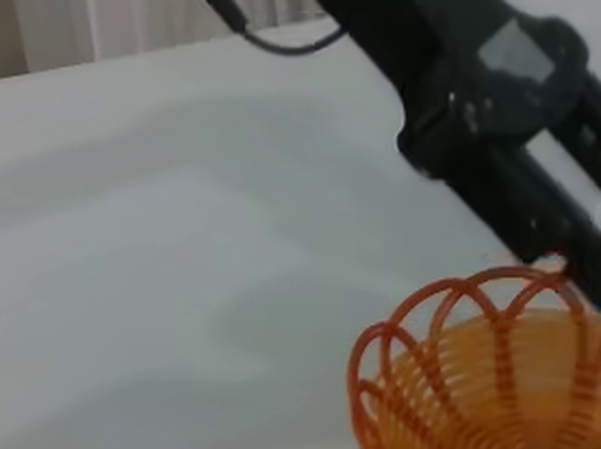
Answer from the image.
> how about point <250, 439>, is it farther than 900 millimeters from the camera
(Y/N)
N
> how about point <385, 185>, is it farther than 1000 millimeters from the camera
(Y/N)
N
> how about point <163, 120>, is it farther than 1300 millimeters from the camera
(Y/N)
N
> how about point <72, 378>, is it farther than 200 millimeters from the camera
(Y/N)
Y
